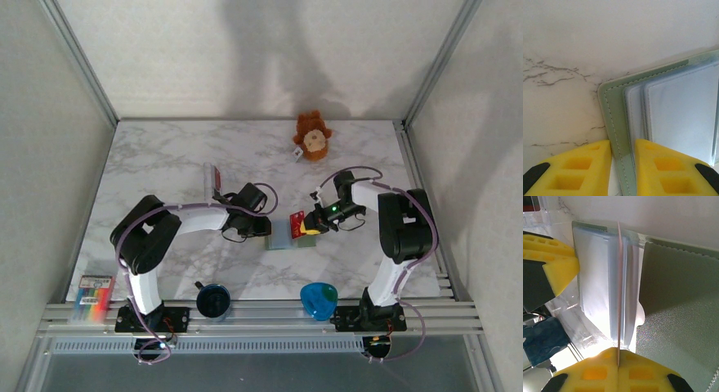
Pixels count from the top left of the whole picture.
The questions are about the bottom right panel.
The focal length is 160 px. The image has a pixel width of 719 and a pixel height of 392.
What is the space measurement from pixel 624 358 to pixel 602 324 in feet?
0.25

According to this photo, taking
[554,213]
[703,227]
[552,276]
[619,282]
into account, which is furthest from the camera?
[554,213]

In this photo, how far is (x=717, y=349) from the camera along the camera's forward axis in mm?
85

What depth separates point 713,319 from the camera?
8.1cm

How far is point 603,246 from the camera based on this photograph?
112 millimetres

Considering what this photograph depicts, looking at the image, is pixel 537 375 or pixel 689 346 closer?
pixel 689 346

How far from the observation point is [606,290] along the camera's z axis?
12.7cm

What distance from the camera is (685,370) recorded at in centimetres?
10.8

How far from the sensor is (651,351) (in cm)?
13.0

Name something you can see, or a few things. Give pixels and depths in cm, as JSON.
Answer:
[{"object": "red credit card", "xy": [619, 285], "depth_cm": 11.9}]

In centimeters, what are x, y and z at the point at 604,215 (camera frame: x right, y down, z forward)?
(-1.2, -5.8, 11.9)

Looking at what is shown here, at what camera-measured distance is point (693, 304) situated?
0.283 feet

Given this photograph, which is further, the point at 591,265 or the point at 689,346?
the point at 591,265

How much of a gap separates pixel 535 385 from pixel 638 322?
11.239ft

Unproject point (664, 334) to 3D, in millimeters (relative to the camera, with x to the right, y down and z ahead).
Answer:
(30, 28, 112)

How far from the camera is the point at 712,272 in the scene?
0.07 metres

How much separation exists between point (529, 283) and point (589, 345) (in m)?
0.15
